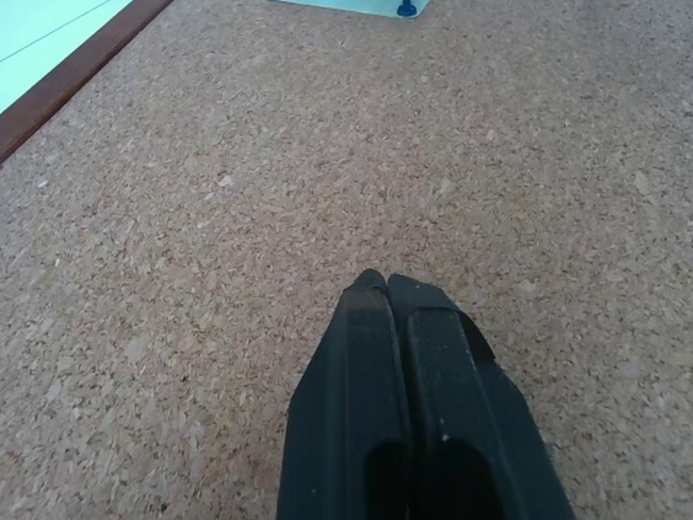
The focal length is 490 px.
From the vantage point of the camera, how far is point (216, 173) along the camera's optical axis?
141 millimetres

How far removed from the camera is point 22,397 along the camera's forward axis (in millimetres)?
103

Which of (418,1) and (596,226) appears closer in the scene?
(596,226)

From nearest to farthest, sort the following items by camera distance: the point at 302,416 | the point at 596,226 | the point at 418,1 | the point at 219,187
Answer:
the point at 302,416 → the point at 596,226 → the point at 219,187 → the point at 418,1

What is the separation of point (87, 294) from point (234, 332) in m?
0.041

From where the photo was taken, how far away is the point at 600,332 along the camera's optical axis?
99 mm

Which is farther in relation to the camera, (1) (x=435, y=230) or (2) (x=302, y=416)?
(1) (x=435, y=230)

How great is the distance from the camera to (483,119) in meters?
0.144

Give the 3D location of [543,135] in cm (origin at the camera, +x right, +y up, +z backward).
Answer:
(5.7, 3.6, -13.7)

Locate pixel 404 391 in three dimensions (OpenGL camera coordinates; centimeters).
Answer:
(0.8, -1.8, -6.6)

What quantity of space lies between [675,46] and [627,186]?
75mm

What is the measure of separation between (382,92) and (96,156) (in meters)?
0.095

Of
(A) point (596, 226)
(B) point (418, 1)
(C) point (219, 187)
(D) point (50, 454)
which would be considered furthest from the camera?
(B) point (418, 1)

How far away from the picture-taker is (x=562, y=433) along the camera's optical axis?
0.088 metres

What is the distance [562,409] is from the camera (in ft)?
0.296

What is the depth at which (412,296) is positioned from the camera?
3.51 inches

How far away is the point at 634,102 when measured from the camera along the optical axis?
0.142 metres

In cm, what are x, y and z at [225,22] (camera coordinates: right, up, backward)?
(-5.1, 10.1, -20.1)

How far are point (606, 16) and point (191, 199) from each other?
6.41 inches

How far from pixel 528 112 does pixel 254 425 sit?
0.385 feet

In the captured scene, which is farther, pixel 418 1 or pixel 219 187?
pixel 418 1

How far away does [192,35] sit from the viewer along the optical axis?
0.648 feet
